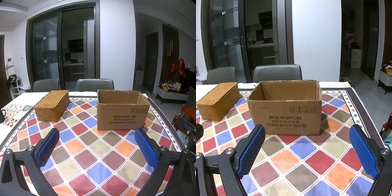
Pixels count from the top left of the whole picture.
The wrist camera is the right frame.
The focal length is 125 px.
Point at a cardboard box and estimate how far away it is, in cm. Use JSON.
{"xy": [285, 113], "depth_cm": 36.8}
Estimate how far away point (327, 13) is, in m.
1.254
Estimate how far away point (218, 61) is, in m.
1.675
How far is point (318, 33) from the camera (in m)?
1.369
